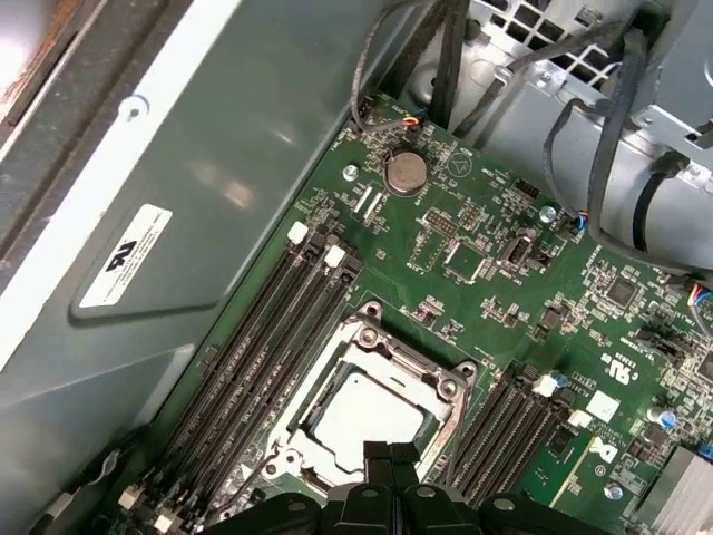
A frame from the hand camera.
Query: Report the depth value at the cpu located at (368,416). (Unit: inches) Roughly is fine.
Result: 8 in
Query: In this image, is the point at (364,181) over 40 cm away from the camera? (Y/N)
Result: N
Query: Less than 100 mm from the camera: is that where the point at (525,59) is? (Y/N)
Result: N
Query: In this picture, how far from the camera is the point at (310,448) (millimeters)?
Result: 212 mm
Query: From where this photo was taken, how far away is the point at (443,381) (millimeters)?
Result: 212 mm
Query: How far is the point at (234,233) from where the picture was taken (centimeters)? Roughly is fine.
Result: 18 cm
